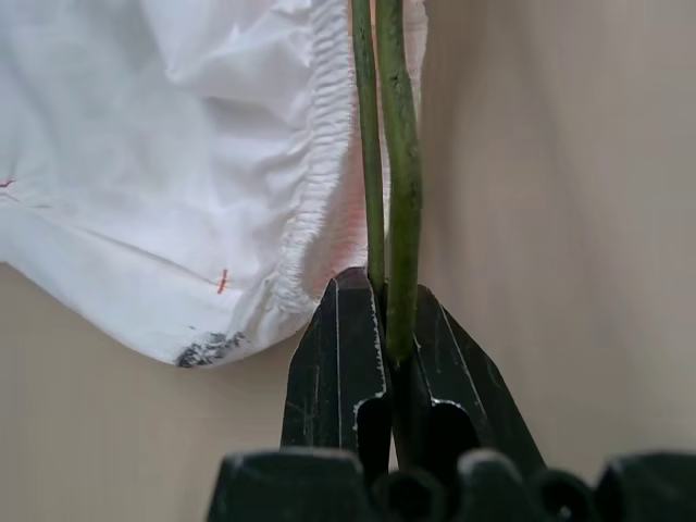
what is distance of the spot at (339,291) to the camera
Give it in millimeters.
76 millimeters.
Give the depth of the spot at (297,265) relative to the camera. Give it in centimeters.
11.9 centimeters.
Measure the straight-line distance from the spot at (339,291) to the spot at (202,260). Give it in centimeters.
9.2 centimeters.
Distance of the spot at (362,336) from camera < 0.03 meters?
No.
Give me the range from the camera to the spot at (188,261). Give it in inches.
6.1 inches.
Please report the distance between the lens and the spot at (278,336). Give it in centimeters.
13.1 centimeters.
